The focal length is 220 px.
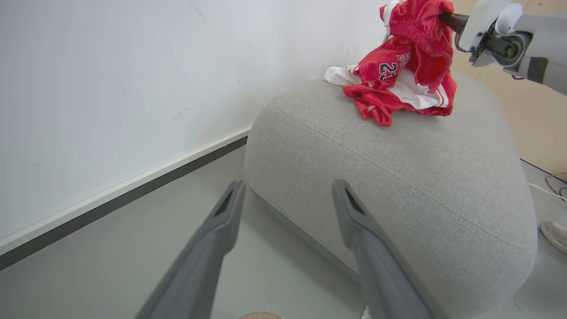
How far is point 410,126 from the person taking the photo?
16.08 inches

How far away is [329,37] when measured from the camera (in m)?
0.898

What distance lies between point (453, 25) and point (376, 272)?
0.419 m

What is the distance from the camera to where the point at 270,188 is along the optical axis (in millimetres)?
495

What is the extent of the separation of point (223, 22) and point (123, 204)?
522 millimetres

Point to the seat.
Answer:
[399,177]

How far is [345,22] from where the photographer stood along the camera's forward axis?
92.7 centimetres

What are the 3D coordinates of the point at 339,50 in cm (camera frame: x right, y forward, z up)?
(26.6, 102.7, 56.9)

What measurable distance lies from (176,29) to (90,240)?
50.5cm

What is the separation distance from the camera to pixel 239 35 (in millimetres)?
561

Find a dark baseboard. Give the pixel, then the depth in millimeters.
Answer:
(111,204), 523 millimeters

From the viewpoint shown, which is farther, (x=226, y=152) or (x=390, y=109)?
(x=226, y=152)

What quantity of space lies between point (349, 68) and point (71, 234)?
0.736 m

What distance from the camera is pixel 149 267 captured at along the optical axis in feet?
1.519

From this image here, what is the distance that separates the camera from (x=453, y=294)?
1.101 ft

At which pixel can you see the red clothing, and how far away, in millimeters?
(399, 79), 419 millimeters

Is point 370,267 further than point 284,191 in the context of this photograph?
No

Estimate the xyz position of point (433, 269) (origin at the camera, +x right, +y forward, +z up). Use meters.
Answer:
(0.241, 0.338, -0.161)

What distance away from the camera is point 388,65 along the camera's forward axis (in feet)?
1.317

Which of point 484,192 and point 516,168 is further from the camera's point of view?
point 516,168
